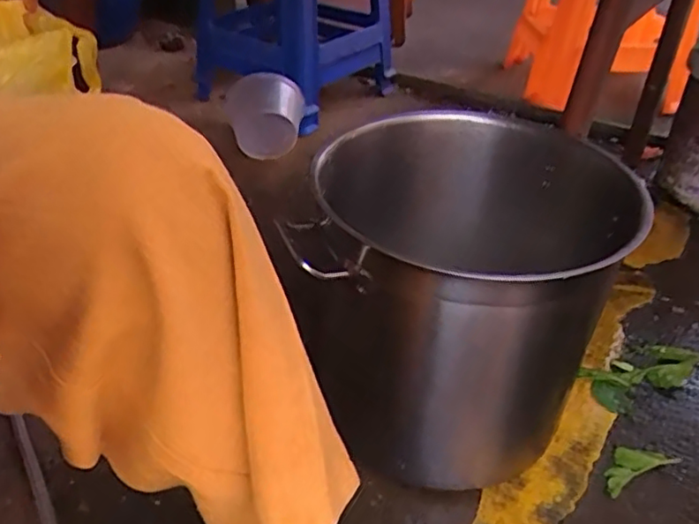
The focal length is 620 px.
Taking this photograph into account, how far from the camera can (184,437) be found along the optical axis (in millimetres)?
346

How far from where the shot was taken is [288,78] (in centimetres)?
118.9

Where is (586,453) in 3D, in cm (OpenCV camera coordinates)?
(26.8, 21.8, 71.3)

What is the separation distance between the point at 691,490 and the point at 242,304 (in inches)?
23.23

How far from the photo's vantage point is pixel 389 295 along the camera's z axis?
0.539 m

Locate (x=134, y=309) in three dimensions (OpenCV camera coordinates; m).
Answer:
(-0.108, 0.024, 0.306)

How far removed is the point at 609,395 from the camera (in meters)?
0.784

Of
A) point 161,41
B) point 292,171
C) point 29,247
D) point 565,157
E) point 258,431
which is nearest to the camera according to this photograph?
point 29,247

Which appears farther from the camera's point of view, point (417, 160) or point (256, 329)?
point (417, 160)

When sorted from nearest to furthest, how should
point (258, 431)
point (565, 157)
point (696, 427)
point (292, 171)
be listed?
point (258, 431), point (565, 157), point (696, 427), point (292, 171)

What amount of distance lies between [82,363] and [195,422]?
7.0cm

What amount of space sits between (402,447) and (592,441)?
0.246 metres

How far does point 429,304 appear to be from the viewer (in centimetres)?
51.9

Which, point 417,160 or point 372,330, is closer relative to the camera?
point 372,330

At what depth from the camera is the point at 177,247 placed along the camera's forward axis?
11.98 inches

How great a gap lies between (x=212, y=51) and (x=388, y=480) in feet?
3.459

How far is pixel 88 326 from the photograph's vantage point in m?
0.307

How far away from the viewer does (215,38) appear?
134.6 centimetres

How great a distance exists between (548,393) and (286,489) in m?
0.372

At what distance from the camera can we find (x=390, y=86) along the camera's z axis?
1.480 m

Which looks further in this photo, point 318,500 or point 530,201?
point 530,201

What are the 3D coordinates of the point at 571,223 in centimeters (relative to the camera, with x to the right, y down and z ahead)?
(26.4, -4.6, 74.8)

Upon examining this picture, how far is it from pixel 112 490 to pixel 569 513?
0.478 m
